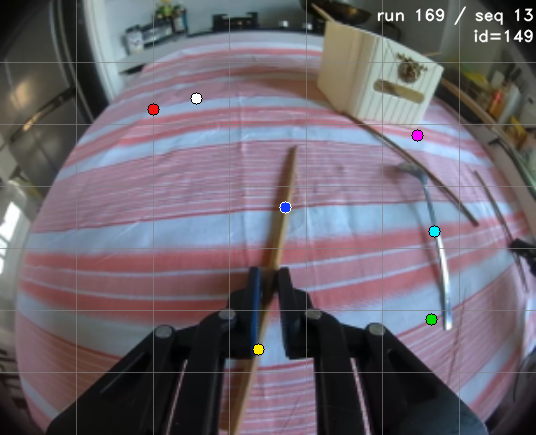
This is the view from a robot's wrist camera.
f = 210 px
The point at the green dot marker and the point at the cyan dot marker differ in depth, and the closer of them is the point at the green dot marker.
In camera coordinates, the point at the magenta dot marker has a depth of 23.3 centimeters.
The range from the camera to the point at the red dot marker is 24.0 centimeters.
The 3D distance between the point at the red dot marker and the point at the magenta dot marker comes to 39.9 centimeters.
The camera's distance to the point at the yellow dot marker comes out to 10.3 centimeters.
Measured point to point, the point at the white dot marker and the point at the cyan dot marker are 33.8 centimeters apart.
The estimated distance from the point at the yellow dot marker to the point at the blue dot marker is 10.0 centimeters.
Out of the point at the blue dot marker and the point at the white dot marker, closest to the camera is the point at the blue dot marker.
